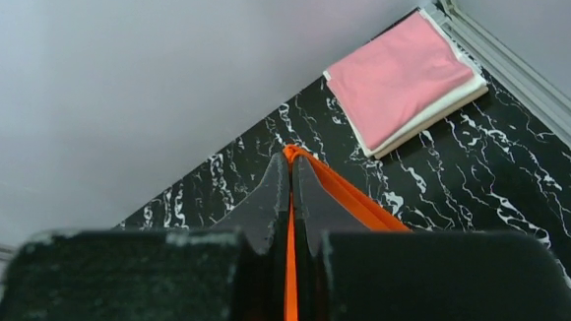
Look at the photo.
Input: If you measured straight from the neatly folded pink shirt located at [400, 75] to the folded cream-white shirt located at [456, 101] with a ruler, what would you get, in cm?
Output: Around 10.8 cm.
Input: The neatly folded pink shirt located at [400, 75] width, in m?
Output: Looks like 0.220 m.
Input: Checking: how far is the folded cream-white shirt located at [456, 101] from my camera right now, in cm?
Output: Estimated at 64.4 cm.
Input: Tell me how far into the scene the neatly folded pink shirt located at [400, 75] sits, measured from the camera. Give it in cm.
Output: Looks like 69.7 cm.
